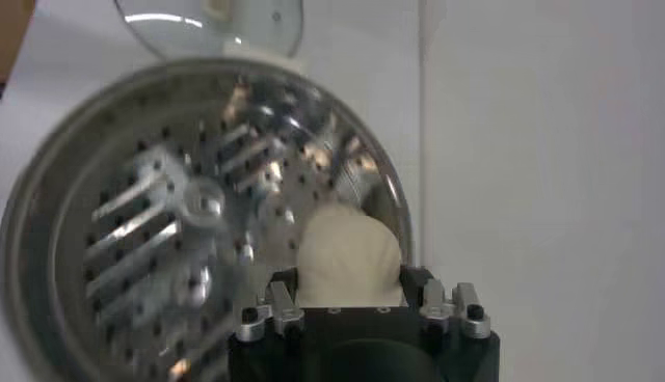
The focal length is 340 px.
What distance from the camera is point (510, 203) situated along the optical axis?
46.6 centimetres

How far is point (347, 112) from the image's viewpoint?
32.6cm

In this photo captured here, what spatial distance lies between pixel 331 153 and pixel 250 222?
0.11 meters

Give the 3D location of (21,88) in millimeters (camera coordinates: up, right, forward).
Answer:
(131, -379, 409)

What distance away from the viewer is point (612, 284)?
34.8 centimetres

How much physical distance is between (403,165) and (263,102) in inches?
13.05

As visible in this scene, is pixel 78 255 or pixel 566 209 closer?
pixel 78 255

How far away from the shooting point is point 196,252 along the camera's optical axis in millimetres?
309

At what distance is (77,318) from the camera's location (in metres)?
0.26

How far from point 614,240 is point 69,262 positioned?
507 millimetres

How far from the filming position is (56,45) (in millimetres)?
434

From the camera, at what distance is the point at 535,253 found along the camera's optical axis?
42.6cm

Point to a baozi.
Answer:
[347, 253]

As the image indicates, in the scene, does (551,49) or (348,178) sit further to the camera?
(551,49)

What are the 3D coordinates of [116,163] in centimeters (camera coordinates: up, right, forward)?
(3.0, -19.3, 29.9)

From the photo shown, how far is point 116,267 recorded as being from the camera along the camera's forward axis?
0.923 feet

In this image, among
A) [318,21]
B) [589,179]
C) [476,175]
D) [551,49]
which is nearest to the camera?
[589,179]

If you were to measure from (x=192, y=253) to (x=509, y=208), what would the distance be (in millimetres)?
403
